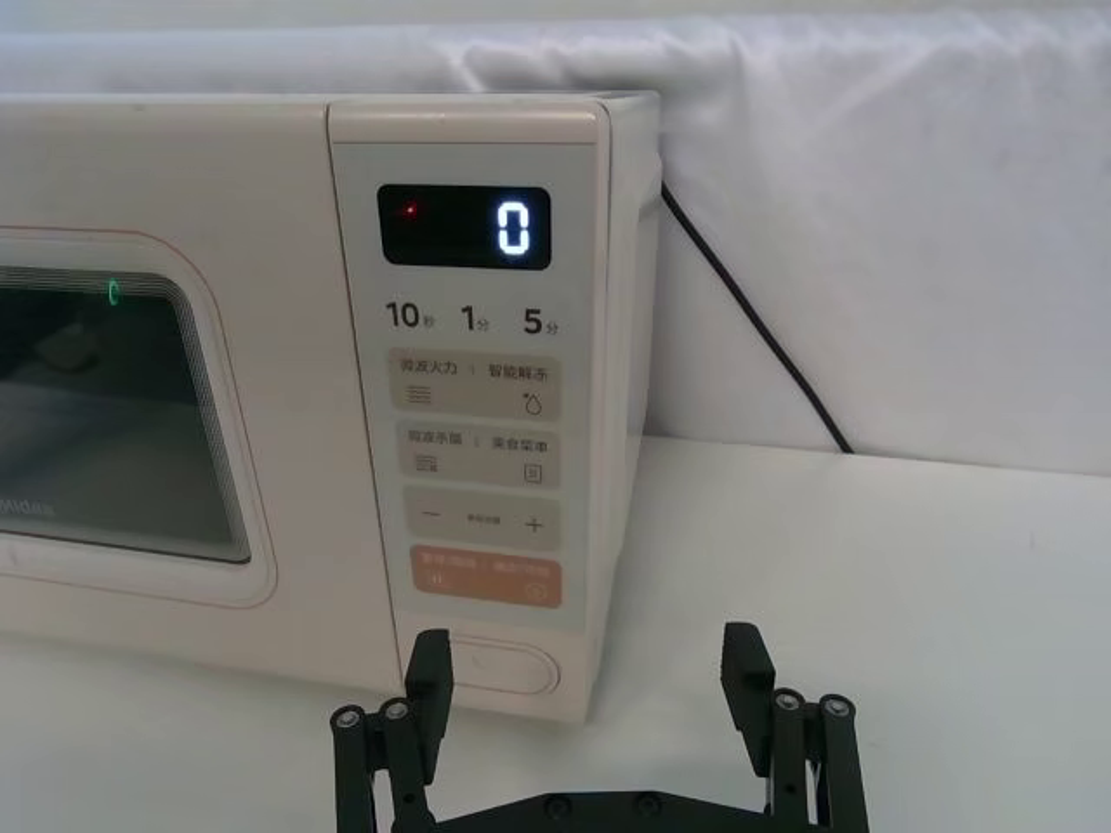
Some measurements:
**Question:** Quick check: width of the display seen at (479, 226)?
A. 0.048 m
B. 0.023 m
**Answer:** B

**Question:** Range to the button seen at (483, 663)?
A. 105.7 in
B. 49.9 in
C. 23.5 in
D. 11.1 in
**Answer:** D

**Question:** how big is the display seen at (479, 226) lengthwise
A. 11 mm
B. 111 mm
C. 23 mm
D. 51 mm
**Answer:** D

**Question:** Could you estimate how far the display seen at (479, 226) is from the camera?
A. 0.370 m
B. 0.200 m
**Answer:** B

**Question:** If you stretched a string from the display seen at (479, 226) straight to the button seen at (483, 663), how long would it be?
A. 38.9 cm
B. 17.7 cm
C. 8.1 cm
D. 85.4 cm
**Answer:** B

